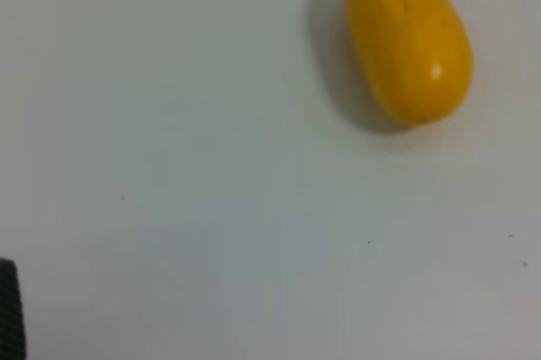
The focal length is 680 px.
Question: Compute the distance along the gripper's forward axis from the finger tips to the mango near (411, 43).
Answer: 24.6 centimeters

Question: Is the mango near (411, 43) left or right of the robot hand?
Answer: Right

